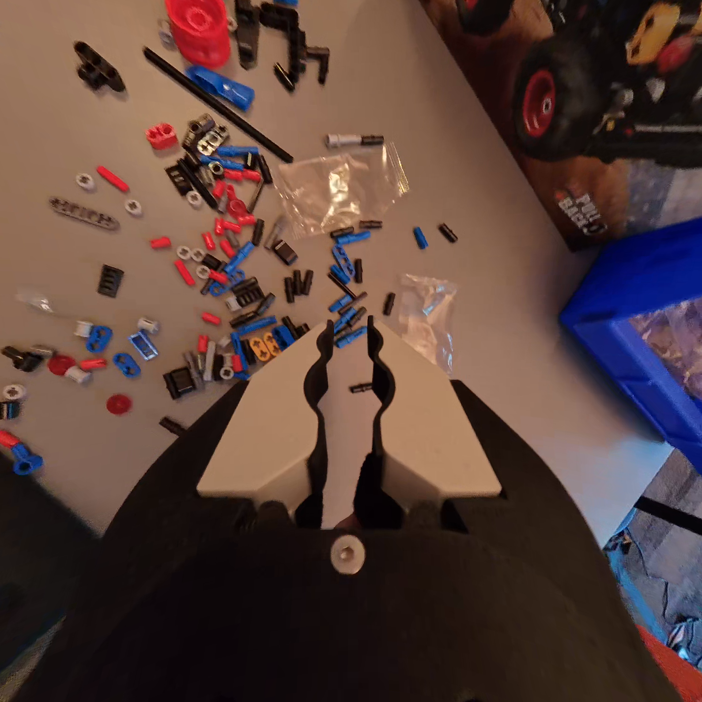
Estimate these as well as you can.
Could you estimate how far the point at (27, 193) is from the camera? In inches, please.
I'd estimate 6.1 in.
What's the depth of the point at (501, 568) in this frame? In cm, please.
Its depth is about 4.8 cm.
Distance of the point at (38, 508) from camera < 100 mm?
No
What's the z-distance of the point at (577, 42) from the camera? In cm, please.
Somewhere near 16.7 cm.
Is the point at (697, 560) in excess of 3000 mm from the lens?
No
